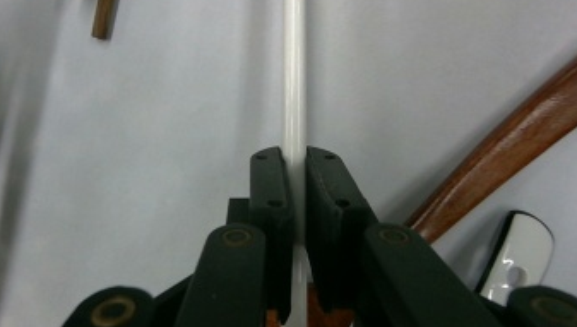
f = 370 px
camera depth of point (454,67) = 11.7 centimeters
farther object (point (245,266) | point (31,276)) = Point (31,276)
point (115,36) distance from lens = 11.3 centimeters
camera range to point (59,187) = 11.8 centimeters
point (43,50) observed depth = 11.3 centimeters
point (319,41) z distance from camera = 11.5 centimeters
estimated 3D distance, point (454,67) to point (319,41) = 4.3 centimeters
